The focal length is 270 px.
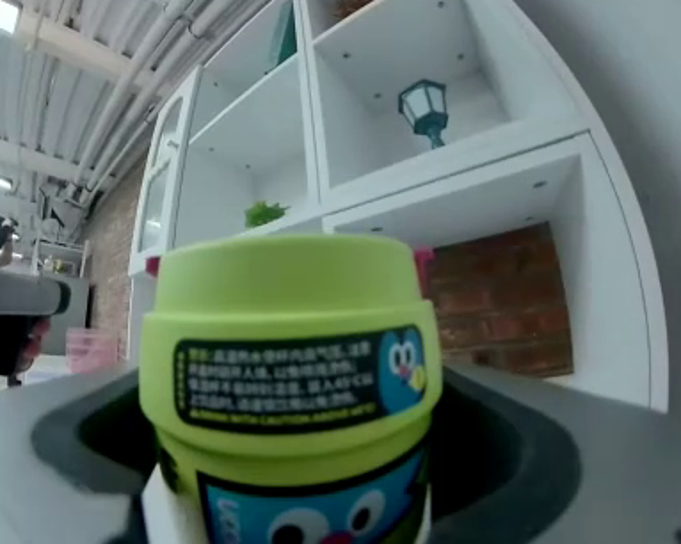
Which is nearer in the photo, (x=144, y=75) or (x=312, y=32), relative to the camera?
(x=312, y=32)

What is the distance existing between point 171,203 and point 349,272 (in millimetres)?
616

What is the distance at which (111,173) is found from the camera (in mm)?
1971

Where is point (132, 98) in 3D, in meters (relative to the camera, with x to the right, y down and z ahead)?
(-1.509, -1.261, 1.331)

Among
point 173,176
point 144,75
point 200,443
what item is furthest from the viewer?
point 144,75

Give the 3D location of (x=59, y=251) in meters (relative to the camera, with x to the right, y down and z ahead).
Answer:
(-3.245, -0.103, 2.090)

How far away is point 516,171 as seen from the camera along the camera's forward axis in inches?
8.51

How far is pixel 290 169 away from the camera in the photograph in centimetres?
69.2

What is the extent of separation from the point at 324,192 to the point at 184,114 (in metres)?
0.597

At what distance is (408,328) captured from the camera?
0.303 ft

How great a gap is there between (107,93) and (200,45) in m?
1.291

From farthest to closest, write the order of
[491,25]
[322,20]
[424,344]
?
[322,20]
[491,25]
[424,344]

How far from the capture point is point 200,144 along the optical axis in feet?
1.895

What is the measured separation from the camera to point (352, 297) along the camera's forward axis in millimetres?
84

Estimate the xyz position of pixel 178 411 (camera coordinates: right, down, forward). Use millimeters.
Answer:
(-45, 43, 67)

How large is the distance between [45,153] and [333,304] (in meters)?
4.099

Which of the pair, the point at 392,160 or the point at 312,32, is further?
the point at 392,160

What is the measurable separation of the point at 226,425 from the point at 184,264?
0.173 ft

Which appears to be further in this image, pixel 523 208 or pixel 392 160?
pixel 392 160

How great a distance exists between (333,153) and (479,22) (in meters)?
0.309

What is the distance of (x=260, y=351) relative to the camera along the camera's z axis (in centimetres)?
6.8

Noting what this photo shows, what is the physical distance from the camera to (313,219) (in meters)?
0.334

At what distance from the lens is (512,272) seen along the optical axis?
18.86 inches
